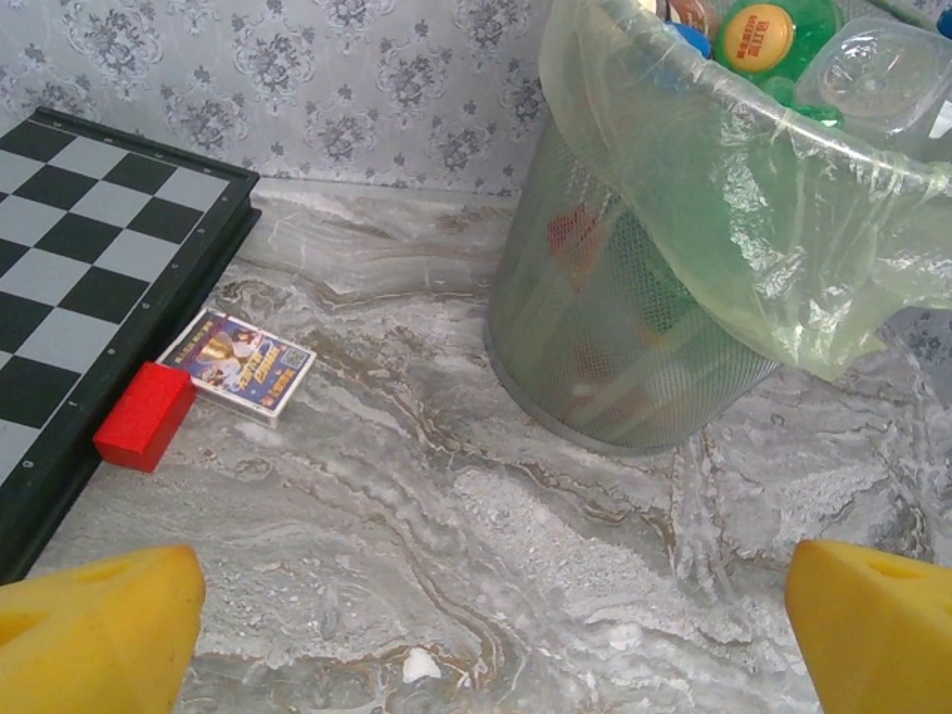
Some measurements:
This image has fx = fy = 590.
- the red block length: 65 millimeters
